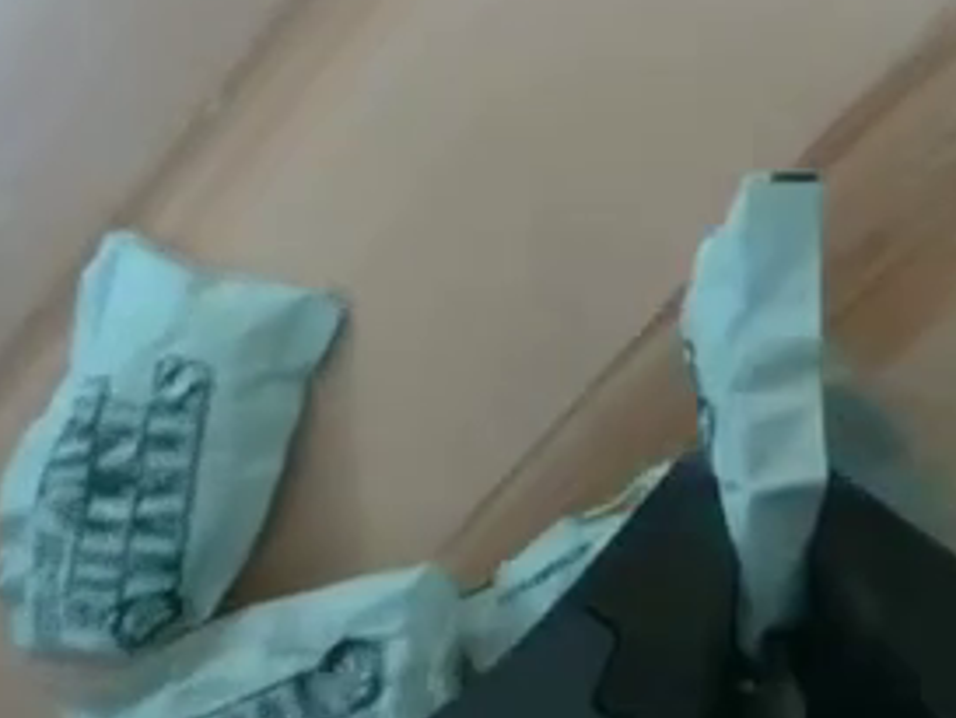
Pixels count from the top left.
| the white packet at pixel (x=155, y=450) max extent | 4.5cm |
